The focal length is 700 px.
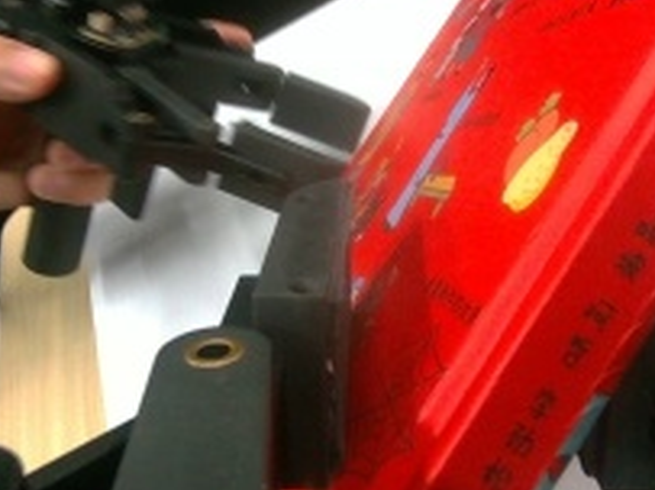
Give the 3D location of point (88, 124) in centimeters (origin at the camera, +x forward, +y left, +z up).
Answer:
(22.7, 7.6, 3.9)

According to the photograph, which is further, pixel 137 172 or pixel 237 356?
pixel 137 172

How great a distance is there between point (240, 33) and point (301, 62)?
87mm

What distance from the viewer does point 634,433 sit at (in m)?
0.078

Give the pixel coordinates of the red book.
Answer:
(595, 127)

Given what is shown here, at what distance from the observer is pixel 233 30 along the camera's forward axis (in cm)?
31.5

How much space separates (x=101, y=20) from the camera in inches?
9.70

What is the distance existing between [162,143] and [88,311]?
0.162 m

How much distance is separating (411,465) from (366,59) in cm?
33.4

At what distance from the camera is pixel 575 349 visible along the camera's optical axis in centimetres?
6.2

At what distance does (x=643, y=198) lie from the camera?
6.0 cm

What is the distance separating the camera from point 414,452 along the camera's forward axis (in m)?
0.065

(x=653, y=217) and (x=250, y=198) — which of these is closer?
(x=653, y=217)

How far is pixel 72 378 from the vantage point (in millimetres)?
327

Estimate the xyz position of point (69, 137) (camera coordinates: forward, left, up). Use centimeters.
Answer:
(23.2, 8.3, 3.5)

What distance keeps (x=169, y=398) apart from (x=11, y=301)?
0.356 metres

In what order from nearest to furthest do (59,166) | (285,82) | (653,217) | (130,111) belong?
1. (653,217)
2. (130,111)
3. (59,166)
4. (285,82)

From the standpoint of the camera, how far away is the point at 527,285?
62 millimetres
